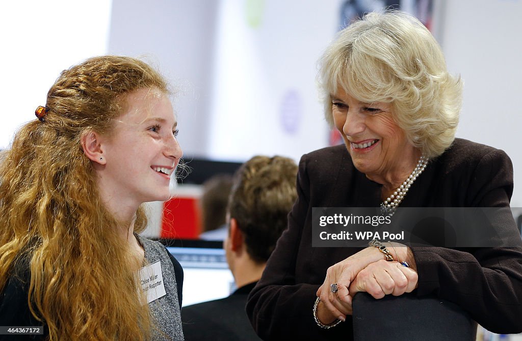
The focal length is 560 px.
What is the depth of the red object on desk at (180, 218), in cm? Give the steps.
Edge pixels: (181, 197), (181, 238)
Real size ≈ 28.8 cm
Apparent size = 238 − 197 = 41 px
Depth = focal length × real size ÷ apparent size = 560 × 28.8 ÷ 41 = 393.4 cm
